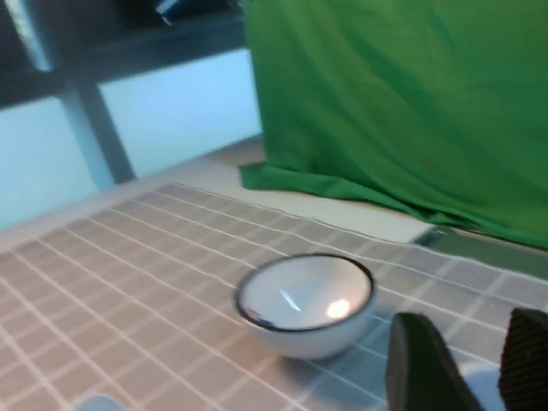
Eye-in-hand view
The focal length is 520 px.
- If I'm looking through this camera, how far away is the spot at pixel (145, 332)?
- ~49.2 cm.
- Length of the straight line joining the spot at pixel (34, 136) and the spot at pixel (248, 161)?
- ~53.2 cm.
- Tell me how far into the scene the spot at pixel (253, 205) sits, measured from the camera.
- ~73.8 cm.
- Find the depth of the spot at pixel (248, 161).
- ~93.1 cm.
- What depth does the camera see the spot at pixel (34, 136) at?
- ~115.0 cm.
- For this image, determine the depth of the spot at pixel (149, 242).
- ~68.2 cm.
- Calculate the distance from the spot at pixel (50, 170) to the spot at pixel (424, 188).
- ~89.8 cm.
